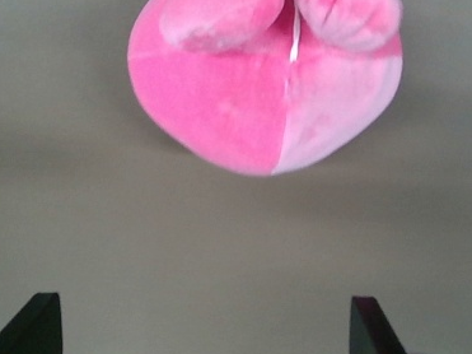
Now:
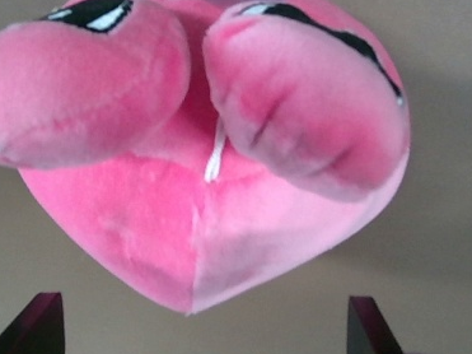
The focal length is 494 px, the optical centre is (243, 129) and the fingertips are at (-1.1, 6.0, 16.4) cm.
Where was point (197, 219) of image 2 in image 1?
[287, 85]
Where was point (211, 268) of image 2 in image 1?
[295, 119]
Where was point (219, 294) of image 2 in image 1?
[295, 151]
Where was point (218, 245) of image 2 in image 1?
[299, 102]
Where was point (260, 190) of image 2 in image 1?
[320, 66]
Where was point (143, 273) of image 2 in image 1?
[245, 140]
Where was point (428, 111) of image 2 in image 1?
[410, 42]
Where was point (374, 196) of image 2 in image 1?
[386, 73]
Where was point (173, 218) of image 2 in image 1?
[270, 91]
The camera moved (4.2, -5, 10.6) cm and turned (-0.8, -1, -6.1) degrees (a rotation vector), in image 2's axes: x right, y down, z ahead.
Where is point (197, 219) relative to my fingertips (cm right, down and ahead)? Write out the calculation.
Match in image 1: (287, 85)
Lens distortion: small
Corrected for the turn = (287, 85) rotated by (0.8, 1, 6.1) degrees = (301, 83)
Shift in y = 83 - 219 = -136 px
Pixels from centre = 83 - 129 = -46 px
Depth = (focal length * move down - pixels from centre * move ahead) / shift = (494 * (-5) - (-46) * 10.6) / (-136) = (-2470 - (-487.6)) / (-136) = -1982.4 / (-136) = 14.6 cm
Right of the camera = (x - centre x) * depth / focal length = (197 - 243) * 14.6 / 494 = -1.4 cm
Down from the camera = (y - centre y) * depth / focal length = (219 - 129) * 14.6 / 494 = 2.7 cm
Offset = (right, down, depth) - fingertips = (-1.4, 2.7, 14.6) - (-1.1, 6.0, 16.4) = (-0.3, -3.3, -1.8) cm
Would closing now pinch that exact spot? no
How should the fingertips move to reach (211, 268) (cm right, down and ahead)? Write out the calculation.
Match in image 1: (295, 119)
Lens distortion: small
Corrected for the turn = (295, 119) rotated by (0.8, 1, 6.1) degrees = (305, 118)
Shift in y = 118 - 268 = -150 px
Pixels from centre = 118 - 129 = -11 px
Depth = (focal length * move down - pixels from centre * move ahead) / shift = (494 * (-5) - (-11) * 10.6) / (-150) = (-2470 - (-116.6)) / (-150) = -2353.4 / (-150) = 15.7 cm
Right of the camera = (x - centre x) * depth / focal length = (211 - 243) * 15.7 / 494 = -1.0 cm
Down from the camera = (y - centre y) * depth / focal length = (268 - 129) * 15.7 / 494 = 4.4 cm
Offset = (right, down, depth) - fingertips = (-1.0, 4.4, 15.7) - (-1.1, 6.0, 16.4) = (0.1, -1.6, -0.7) cm
Would closing now pinch that exact spot? maybe
